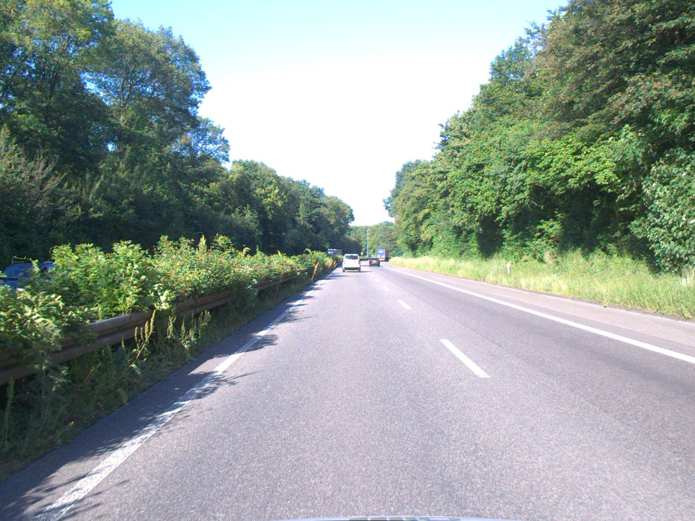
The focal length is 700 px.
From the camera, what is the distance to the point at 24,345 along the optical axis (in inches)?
229

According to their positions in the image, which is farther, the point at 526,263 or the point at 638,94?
the point at 526,263

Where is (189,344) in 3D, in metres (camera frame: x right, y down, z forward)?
(-2.23, 1.13, 9.98)

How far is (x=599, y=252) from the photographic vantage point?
3456cm

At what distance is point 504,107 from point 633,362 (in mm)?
53061

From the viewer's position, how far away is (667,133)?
23816 mm

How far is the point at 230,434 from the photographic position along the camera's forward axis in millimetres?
6104

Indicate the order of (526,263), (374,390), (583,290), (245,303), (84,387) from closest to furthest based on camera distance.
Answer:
(84,387) < (374,390) < (245,303) < (583,290) < (526,263)

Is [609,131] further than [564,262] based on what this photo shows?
No

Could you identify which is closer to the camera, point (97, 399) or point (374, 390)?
point (97, 399)

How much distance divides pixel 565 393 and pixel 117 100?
6003cm

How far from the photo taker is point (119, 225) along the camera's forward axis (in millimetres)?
56361

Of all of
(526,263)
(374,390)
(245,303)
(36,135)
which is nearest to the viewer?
(374,390)

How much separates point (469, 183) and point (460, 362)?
43193 mm

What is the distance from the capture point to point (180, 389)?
796cm

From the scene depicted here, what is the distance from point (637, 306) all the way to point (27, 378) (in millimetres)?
18283

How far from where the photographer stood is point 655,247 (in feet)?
89.4

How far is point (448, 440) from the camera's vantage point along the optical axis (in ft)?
19.4

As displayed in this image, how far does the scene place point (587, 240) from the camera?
3578 cm

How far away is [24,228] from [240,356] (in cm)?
3530

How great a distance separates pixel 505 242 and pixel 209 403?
48.7 metres

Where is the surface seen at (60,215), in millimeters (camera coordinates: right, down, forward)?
(-19984, -3015, 49400)

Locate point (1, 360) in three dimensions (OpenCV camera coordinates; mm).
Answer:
(-2794, 772, 5766)
